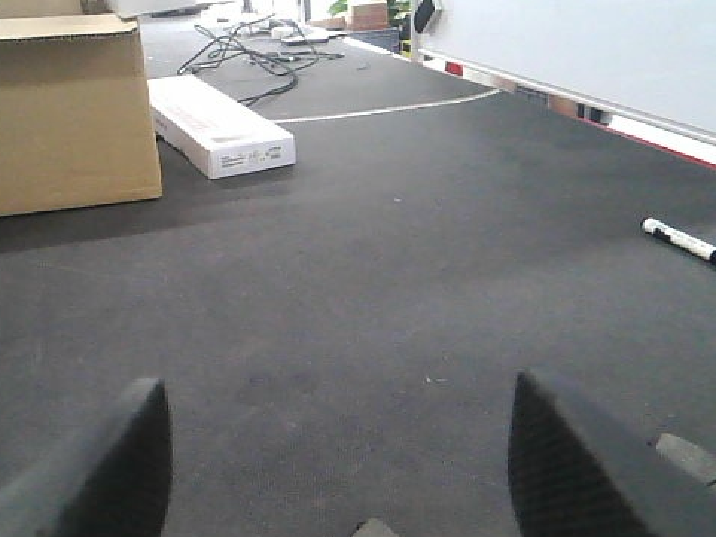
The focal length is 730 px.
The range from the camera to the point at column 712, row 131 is 43.8 inches.
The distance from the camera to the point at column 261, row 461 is 20.5 inches.
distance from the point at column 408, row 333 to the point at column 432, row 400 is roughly 4.0 inches
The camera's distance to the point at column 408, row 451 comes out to 20.8 inches.
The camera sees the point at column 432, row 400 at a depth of 22.8 inches.
